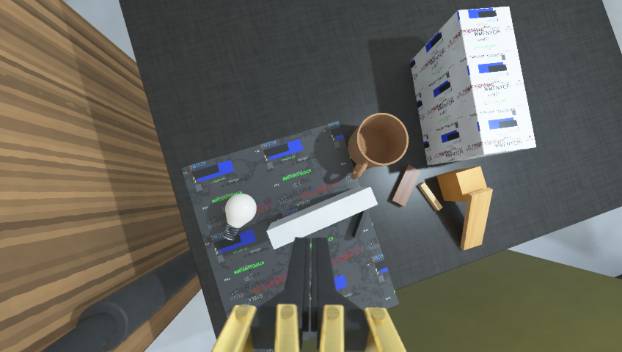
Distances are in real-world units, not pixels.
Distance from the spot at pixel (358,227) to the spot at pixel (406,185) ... 5.5 inches
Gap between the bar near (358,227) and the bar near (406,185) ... 1.9 inches
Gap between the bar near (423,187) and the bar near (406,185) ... 0.5 inches
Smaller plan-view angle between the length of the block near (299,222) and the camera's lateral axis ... 23 deg
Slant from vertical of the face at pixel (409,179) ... 90 deg
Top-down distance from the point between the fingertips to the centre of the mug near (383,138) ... 7.9 inches
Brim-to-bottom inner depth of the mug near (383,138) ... 3.1 inches
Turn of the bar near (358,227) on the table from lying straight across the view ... 69 deg
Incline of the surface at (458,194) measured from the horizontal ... 90 deg
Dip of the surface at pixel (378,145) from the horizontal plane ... 0 deg
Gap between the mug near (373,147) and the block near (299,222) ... 0.7 inches
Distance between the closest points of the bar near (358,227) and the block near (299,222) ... 0.3 inches
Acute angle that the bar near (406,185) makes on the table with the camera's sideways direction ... 63 deg
